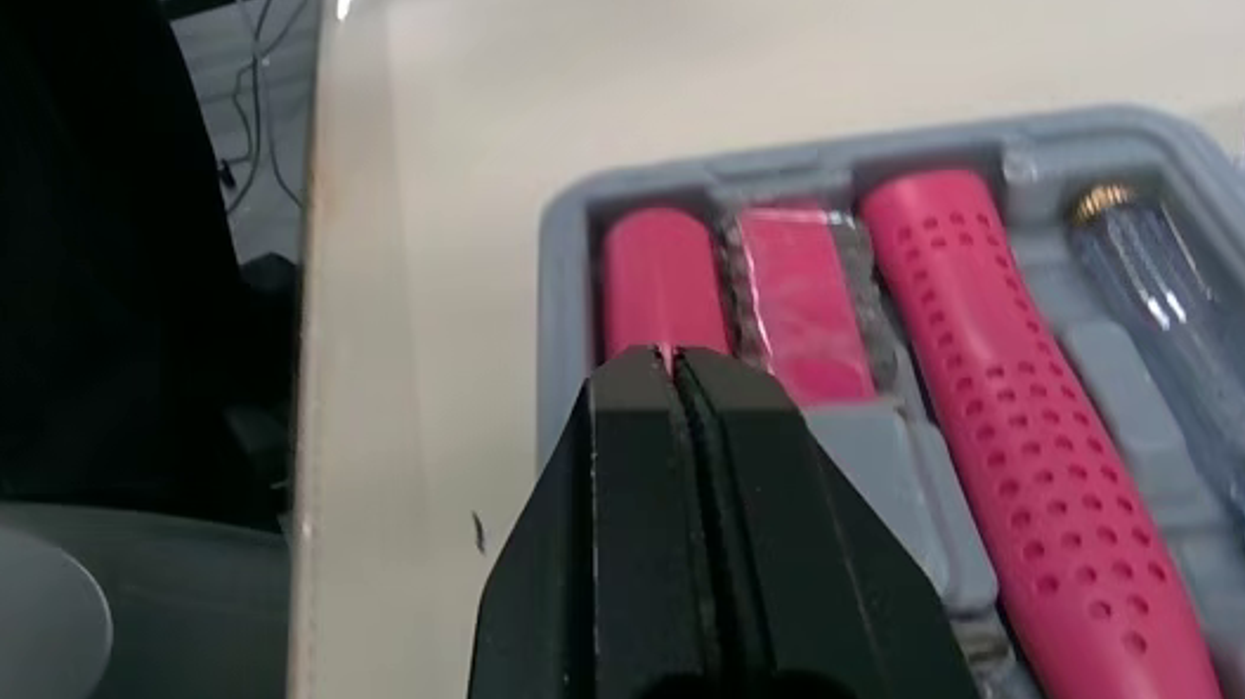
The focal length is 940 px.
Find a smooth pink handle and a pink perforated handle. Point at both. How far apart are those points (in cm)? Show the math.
Smooth pink handle: at (662, 296), depth: about 15.3 cm
Pink perforated handle: at (1092, 589), depth: about 11.5 cm
Offset in the image plane: about 6.2 cm
Depth offset = 15.3 - 11.5 = 3.8 cm
Total distance = sqrt(offset in the image plane^2 + depth offset^2) = sqrt(6.2^2 + 3.8^2) = 7.3 cm
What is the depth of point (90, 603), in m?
0.276
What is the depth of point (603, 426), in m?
0.075
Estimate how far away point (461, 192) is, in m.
0.217
